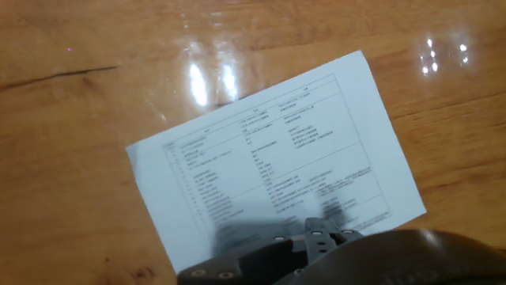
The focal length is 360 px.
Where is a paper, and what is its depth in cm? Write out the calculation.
Location: (290, 157)
Opposite edges: (156, 227), (393, 132)
Apparent size = √((393 - 156)² + (227 - 132)²) = 255 px
Physical size ≈ 29.9 cm
Distance = focal length · physical size / apparent size = 360 · 29.9 / 255 = 42.2 cm
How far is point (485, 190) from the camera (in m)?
0.445
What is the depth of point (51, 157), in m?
0.389
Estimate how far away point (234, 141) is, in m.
0.411
